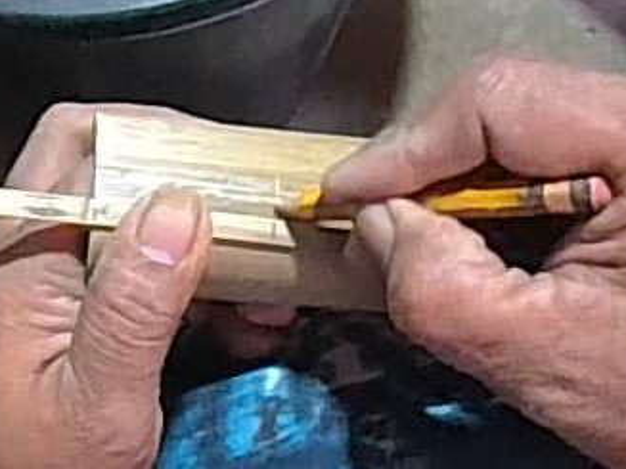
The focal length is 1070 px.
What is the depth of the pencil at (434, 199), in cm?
24.3
